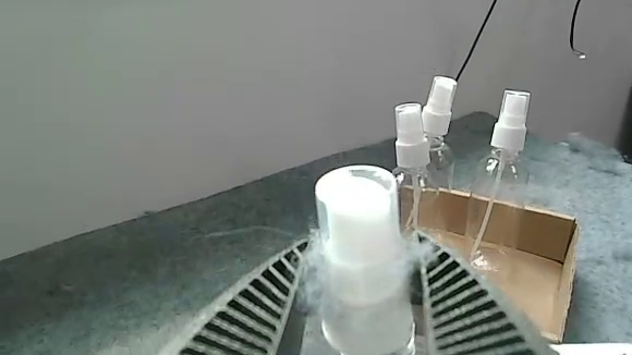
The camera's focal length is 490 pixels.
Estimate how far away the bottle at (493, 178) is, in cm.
36.8
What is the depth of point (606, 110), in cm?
106.7
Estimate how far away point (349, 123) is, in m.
0.601
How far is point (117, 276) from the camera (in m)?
0.389
